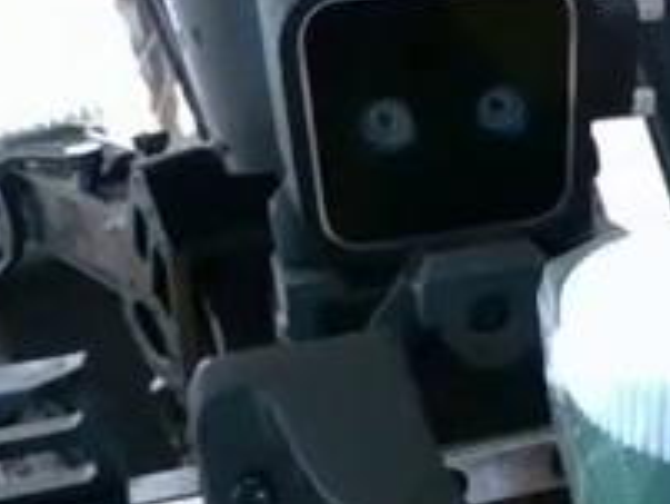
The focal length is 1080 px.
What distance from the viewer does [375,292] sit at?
18.5cm

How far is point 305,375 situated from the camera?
0.16m

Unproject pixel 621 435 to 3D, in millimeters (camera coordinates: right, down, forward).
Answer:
(21, 14, 79)

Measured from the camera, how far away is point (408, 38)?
0.18 metres

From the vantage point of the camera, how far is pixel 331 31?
0.565 feet

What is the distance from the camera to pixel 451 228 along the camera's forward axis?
0.609 feet

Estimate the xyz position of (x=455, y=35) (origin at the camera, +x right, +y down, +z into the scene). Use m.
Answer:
(0.020, -0.034, 0.177)

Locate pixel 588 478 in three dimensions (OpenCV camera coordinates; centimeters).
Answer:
(2.0, 1.8, 8.5)

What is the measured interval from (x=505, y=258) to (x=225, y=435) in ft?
0.17

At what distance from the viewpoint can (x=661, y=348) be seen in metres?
0.08

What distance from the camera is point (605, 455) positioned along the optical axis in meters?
0.08

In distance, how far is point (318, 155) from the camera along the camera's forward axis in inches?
7.05

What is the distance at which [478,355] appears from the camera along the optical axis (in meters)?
0.17
